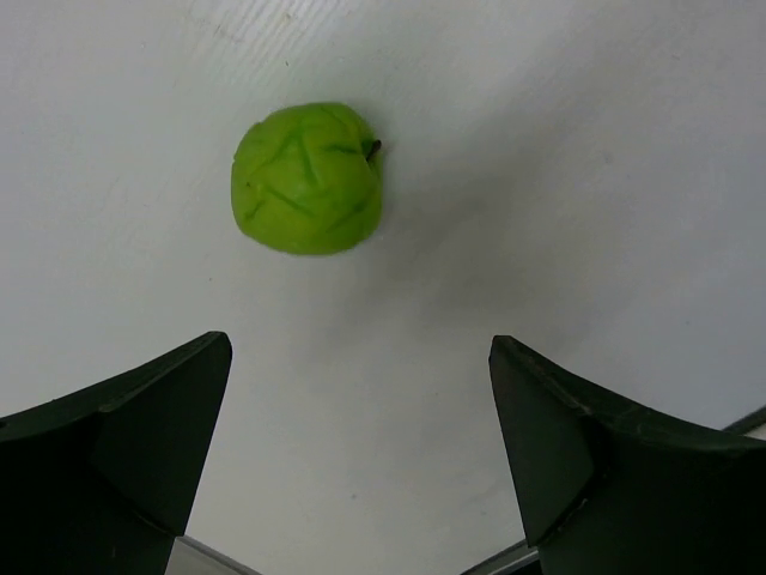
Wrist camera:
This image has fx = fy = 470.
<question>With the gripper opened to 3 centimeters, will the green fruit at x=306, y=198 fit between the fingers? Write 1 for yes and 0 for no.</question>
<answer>0</answer>
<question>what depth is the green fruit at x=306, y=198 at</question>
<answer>Somewhere near 186 millimeters.</answer>
